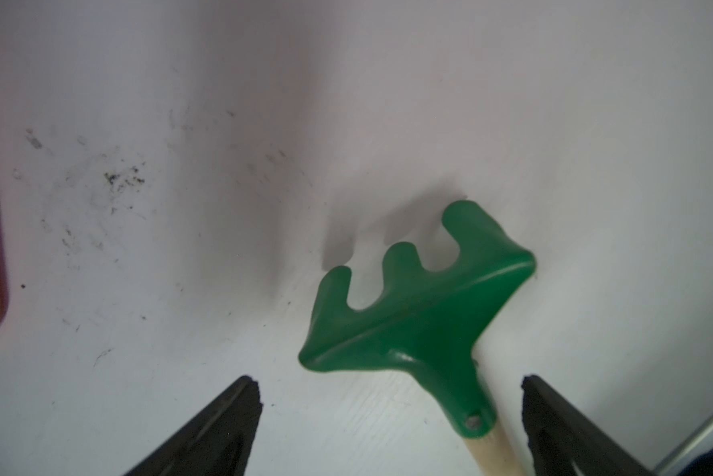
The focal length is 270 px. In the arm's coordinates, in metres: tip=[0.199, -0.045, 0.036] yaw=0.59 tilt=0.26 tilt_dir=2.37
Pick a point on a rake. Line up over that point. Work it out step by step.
Rake: at (416, 313)
Where the gripper would land: (390, 341)
Error right in the image ≈ 0.009 m
Error up in the image ≈ 0.033 m
Image right, in the arm's axes = (cos(yaw), sin(yaw)) = (cos(0.59), sin(0.59)) = (0.831, 0.556)
Image up, in the arm's axes = (-sin(yaw), cos(yaw)) = (-0.556, 0.831)
Move = error right × image right + error up × image up = 0.009 × (0.831, 0.556) + 0.033 × (-0.556, 0.831) = (-0.011, 0.032) m
New position = tip + move = (0.199, -0.045) + (-0.011, 0.032) = (0.188, -0.013) m
Length of the move = √((-0.011)² + 0.032²) = 0.034 m
Lined up already (within 0.02 m)? 0.034 ≥ 0.02, so no
